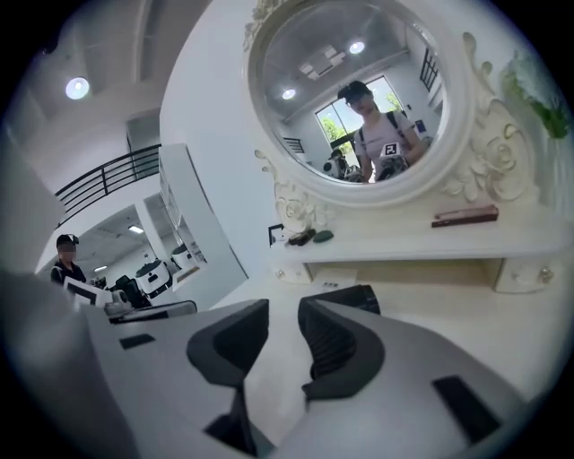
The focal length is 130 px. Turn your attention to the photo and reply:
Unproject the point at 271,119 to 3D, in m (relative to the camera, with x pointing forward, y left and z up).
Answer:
(0.335, 0.050, 0.331)

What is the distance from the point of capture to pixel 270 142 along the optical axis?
346mm

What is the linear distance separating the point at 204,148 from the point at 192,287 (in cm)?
104.9

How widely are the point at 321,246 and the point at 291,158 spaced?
248 millimetres

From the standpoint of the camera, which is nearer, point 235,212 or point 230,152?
point 230,152

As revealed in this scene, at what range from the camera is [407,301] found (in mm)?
174

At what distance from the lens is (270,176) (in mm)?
486

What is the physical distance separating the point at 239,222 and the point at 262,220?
0.890ft

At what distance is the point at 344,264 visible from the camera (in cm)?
34.4

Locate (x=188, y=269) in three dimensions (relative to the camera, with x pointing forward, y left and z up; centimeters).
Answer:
(127.4, 109.2, -42.0)

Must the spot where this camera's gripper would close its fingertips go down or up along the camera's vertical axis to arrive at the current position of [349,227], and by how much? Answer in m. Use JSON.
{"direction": "up", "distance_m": 0.063}

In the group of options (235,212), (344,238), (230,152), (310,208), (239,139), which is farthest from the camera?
(235,212)

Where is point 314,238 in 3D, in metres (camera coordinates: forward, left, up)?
(0.368, -0.072, -0.021)

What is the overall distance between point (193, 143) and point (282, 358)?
4.281 ft

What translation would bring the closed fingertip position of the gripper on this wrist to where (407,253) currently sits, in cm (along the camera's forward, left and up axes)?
(6.3, -19.2, 1.9)

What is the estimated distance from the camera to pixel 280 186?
1.344ft

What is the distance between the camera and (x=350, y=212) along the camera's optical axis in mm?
309

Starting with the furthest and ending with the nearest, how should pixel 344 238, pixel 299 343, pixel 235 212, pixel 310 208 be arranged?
pixel 235 212 > pixel 310 208 > pixel 344 238 > pixel 299 343

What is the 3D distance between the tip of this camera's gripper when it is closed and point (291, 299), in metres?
0.245

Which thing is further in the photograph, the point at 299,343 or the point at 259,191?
the point at 259,191

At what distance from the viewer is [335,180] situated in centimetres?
30.7

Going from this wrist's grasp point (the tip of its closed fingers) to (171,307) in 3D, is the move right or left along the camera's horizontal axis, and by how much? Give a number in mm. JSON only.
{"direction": "left", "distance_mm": 163}

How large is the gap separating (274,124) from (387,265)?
48.4cm

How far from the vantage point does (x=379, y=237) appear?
0.256 meters

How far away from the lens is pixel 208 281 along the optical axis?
1.035m

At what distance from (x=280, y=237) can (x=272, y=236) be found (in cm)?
5.8
